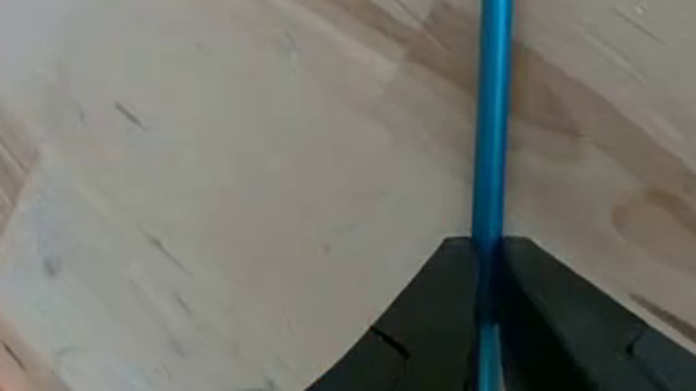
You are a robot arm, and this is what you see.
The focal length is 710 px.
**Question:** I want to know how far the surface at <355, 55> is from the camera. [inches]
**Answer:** 4.7 inches, roughly.

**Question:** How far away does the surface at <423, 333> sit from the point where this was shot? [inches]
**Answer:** About 3.0 inches from the camera.

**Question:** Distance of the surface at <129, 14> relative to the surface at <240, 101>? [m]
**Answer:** ~0.032 meters

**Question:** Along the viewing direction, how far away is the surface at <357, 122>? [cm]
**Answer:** The surface at <357, 122> sits about 12.1 centimeters away.

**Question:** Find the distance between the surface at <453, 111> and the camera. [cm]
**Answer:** 11.2 centimeters.

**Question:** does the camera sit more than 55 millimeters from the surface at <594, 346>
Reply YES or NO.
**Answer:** YES.

